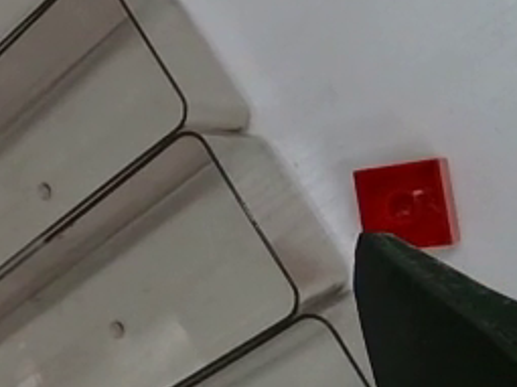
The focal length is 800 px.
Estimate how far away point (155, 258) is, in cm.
36.8
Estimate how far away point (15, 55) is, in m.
0.41
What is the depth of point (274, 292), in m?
0.34
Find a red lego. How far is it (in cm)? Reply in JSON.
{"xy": [406, 197], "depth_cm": 29.0}
